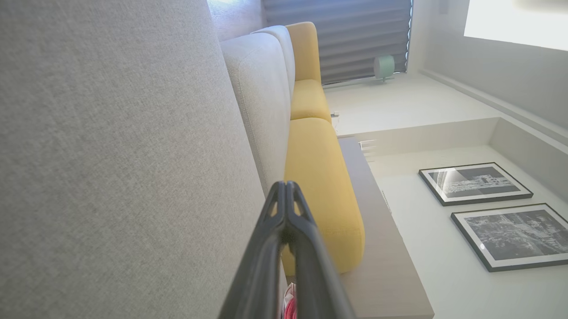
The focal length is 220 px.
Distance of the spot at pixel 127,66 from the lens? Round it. approximately 16 cm
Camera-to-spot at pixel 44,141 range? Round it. approximately 11 cm
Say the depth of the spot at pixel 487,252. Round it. approximately 114 cm
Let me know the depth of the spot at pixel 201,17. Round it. approximately 31 cm
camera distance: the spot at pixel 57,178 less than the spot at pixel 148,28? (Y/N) Y
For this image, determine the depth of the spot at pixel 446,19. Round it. approximately 283 cm
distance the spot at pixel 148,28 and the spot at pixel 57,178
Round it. approximately 15 cm
